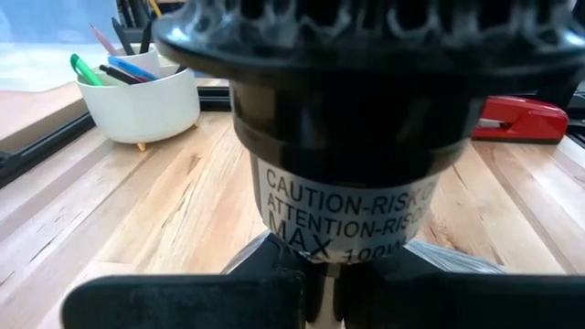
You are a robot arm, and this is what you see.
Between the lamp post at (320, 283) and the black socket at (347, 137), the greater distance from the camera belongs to the lamp post.
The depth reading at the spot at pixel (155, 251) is 10.5 inches.
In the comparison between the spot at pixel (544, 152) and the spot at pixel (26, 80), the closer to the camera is the spot at pixel (544, 152).
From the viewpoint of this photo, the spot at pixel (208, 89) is 20.4 inches away.
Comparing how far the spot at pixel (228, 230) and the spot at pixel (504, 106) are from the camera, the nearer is the spot at pixel (228, 230).
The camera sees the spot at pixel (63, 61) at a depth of 24.3 inches.
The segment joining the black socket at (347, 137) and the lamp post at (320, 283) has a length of 1.6 inches.
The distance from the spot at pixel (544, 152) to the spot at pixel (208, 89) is 19.7 inches.
